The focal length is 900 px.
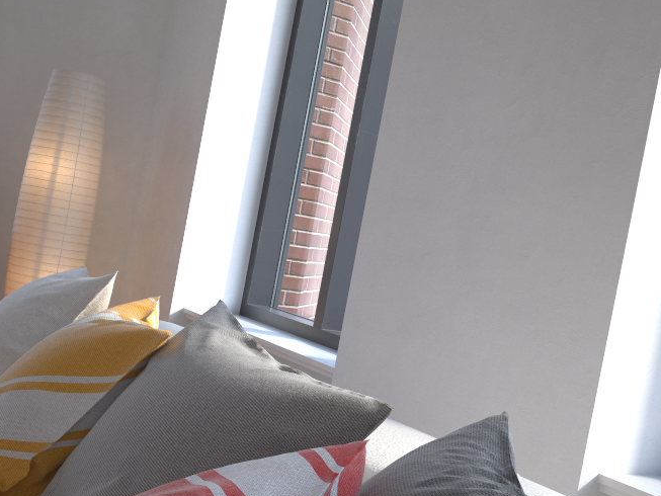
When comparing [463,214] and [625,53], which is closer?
[625,53]

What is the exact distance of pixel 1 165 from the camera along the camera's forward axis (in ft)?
15.1

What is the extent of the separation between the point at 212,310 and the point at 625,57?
1167 mm

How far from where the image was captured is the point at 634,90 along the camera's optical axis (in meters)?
2.04

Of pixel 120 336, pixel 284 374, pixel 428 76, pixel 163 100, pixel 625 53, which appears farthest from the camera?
pixel 163 100

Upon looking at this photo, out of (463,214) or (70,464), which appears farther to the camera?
(463,214)

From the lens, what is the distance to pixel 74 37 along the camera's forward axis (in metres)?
4.54

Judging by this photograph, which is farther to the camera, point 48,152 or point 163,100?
point 163,100

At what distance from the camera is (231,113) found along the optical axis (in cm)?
397

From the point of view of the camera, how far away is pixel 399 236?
265 cm

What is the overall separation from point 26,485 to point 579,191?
138 cm

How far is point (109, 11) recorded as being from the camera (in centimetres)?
450

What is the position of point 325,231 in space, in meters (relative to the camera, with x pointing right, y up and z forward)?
(-0.02, 0.07, 3.84)

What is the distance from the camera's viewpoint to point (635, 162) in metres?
2.00

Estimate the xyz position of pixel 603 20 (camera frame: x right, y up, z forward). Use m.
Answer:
(0.64, 0.53, 2.14)

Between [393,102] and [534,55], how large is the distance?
58cm

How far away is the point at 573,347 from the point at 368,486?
1.31 m

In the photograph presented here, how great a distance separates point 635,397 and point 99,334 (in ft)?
4.09

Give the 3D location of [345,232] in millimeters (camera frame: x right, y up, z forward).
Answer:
(59, 62, 3542)

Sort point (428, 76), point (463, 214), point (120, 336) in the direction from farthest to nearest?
point (428, 76), point (463, 214), point (120, 336)

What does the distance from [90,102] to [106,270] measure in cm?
88

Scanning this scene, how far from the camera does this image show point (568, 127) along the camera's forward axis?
2.18 meters

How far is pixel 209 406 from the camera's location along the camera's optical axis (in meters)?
1.18
